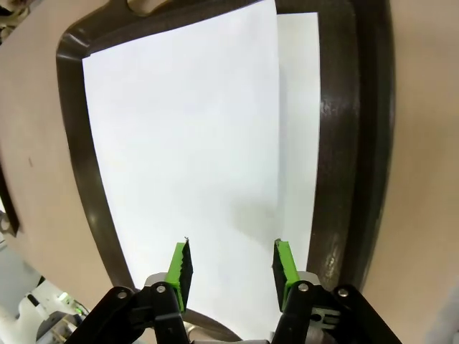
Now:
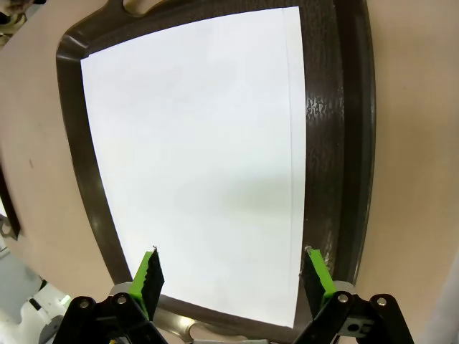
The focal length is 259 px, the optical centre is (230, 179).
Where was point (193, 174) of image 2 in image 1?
[197, 184]
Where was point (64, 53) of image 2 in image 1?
[64, 52]
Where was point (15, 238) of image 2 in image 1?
[14, 234]
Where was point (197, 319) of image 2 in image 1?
[197, 325]
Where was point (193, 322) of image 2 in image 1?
[194, 327]
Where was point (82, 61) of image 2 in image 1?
[83, 60]
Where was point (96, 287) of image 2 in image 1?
[94, 285]
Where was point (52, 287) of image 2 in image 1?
[50, 284]
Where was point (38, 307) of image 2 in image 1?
[36, 303]
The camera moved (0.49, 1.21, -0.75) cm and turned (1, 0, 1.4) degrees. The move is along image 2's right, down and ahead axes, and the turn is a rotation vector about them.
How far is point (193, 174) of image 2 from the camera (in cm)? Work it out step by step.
Match in image 1: (197, 184)
Lens distortion: small
Without the rotation = (197, 184) rotated by (-1, 0, -1.4) degrees = (197, 189)
Parallax in y = 189 − 174 = 15 px
Pixels from centre = 189 − 179 = 10 px
Depth = (focal length × move down − pixels from centre × move ahead) / parallax = (259 × 1.21 − 10 × (-0.75)) / 15 = (313.39 − (-7.5)) / 15 = 320.89 / 15 = 21.4 cm
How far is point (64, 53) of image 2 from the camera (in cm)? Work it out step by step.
Match in image 1: (64, 52)
Lens distortion: too large to triangulate
Estimated depth ≈ 20.5 cm
